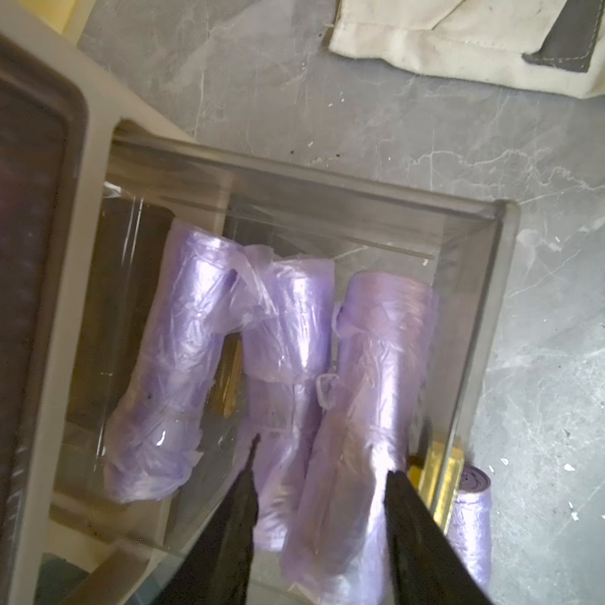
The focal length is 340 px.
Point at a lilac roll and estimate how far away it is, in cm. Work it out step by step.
Location: (334, 555)
Endpoints: (318, 434), (407, 450)
Apparent size = sqrt((407 - 318)^2 + (450 - 434)^2) = 90 px
Actual size: about 3.0 cm
Distance = focal length * actual size / apparent size = 340 * 3.0 / 90 = 11.3 cm
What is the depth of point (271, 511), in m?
0.12
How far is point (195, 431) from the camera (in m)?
0.14
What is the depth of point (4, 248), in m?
0.08
